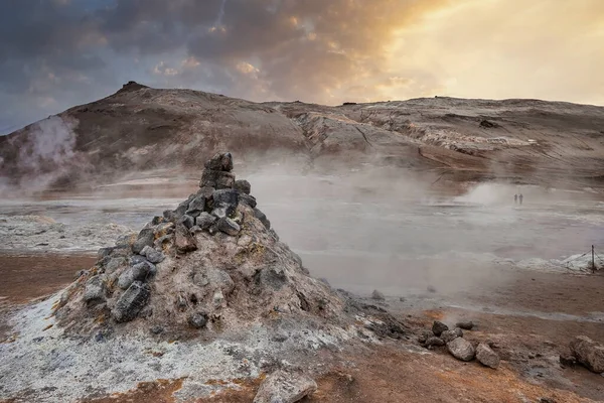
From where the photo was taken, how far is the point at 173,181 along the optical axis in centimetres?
3150

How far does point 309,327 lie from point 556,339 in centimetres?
381

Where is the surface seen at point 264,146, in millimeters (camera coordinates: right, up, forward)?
(-4000, 5813, 41500)

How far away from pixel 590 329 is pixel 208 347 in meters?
5.97

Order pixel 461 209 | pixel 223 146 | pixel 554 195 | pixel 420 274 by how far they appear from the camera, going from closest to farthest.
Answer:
pixel 420 274
pixel 461 209
pixel 554 195
pixel 223 146

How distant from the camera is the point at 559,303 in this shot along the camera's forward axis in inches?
294

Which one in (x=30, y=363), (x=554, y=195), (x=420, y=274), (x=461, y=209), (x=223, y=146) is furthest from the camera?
(x=223, y=146)

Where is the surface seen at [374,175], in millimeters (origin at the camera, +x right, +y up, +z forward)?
(6243, 2196, 33500)

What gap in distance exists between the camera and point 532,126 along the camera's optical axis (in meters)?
46.7

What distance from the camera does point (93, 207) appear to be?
870 inches

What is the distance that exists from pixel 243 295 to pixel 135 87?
219 feet

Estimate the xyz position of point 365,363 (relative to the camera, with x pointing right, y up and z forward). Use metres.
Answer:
(0.73, -1.85, 4.50)

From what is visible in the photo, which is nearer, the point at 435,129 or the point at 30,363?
the point at 30,363

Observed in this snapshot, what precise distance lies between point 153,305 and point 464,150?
38.8 meters

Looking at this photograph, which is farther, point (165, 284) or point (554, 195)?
point (554, 195)

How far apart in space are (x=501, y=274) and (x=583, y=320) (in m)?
2.76

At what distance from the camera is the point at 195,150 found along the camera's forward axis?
39.7 m

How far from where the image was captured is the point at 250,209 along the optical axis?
642cm

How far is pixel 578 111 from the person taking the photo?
54938mm

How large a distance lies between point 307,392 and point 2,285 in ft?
22.6

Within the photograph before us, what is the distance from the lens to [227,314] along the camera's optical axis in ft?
15.6

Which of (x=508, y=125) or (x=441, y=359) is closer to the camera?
(x=441, y=359)

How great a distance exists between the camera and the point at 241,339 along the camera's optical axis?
448cm
